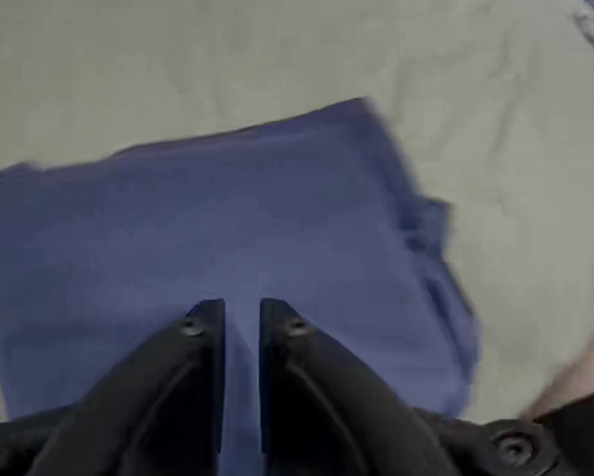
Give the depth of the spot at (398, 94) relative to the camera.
0.249 m
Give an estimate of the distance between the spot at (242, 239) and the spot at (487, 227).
0.180 m
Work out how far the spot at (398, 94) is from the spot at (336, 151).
0.086 m
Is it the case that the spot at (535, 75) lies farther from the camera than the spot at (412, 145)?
Yes
